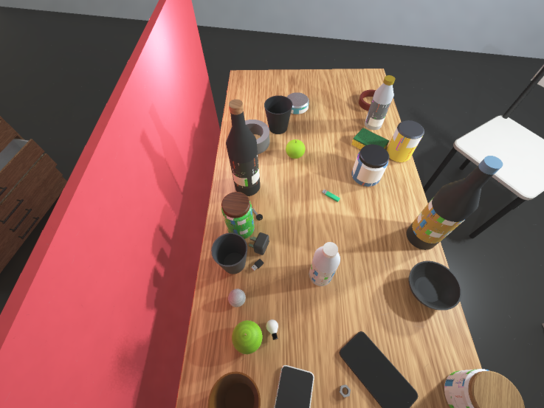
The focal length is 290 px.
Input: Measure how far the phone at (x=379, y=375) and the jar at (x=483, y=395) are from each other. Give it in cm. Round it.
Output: 17 cm
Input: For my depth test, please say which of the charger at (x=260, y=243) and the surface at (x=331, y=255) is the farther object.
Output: the charger at (x=260, y=243)
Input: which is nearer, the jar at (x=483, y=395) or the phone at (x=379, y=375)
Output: the jar
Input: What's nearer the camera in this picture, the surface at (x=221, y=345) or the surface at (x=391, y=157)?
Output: the surface at (x=221, y=345)
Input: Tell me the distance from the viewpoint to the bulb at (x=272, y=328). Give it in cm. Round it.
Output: 63 cm
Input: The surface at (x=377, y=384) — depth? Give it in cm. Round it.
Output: 59 cm
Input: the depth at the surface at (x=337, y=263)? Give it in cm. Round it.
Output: 61 cm
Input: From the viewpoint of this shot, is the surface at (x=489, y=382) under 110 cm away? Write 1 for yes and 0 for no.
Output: 1
